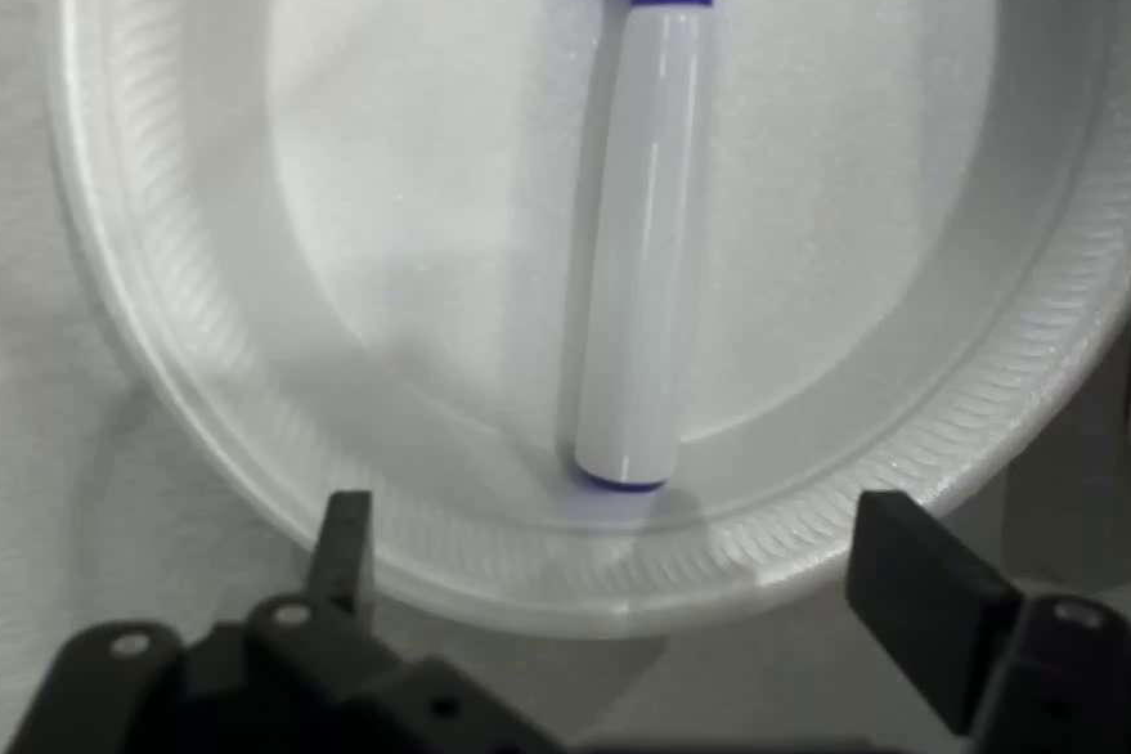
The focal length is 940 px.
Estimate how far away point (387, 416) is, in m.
0.209
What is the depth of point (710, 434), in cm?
22.7
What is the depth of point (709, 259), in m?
0.211
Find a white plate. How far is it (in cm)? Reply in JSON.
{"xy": [488, 589], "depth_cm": 21.4}
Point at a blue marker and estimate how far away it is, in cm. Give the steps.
Position in the image: (645, 248)
Opposite edges: (599, 207), (688, 216)
Apparent size = sqrt((688 - 599)**2 + (216 - 207)**2) = 89 px
Actual size ~ 1.9 cm
Distance from the camera = focal length * actual size / apparent size = 940 * 1.9 / 89 = 20.1 cm
